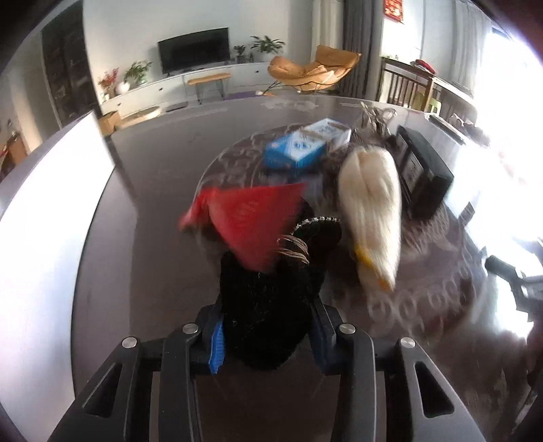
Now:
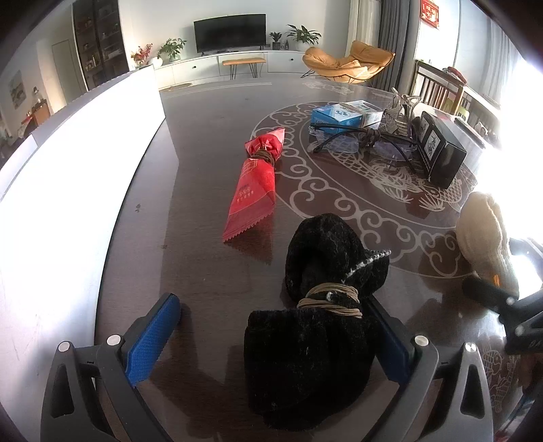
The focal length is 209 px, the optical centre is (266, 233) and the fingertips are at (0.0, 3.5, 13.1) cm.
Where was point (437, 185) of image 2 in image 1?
[419, 218]
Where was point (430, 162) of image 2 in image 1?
[411, 194]
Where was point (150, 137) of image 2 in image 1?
[99, 193]
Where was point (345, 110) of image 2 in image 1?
[305, 140]
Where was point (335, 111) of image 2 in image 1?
[293, 144]
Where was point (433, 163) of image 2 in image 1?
[415, 196]
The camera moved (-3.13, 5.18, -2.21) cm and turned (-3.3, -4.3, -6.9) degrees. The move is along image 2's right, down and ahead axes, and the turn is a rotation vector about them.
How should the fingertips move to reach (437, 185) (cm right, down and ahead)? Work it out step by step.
Same point in image 1: (419, 218)
Lens distortion: too large to triangulate
Depth ≈ 17.7 cm
Right of the camera ≈ 19.9 cm
Down from the camera ≈ -5.6 cm
Offset = (right, down, depth) - fingertips = (19.9, -5.6, 17.7) - (0.0, 3.5, 13.1) = (19.9, -9.1, 4.6) cm
Is that point where the fingertips would close? no
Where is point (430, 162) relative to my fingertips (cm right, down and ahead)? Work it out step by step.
Same point in image 1: (411, 194)
Lens distortion: too large to triangulate
Depth ≈ 17.5 cm
Right of the camera ≈ 19.1 cm
Down from the camera ≈ -8.3 cm
Offset = (right, down, depth) - fingertips = (19.1, -8.3, 17.5) - (0.0, 3.5, 13.1) = (19.1, -11.8, 4.4) cm
Is that point where the fingertips would close? no
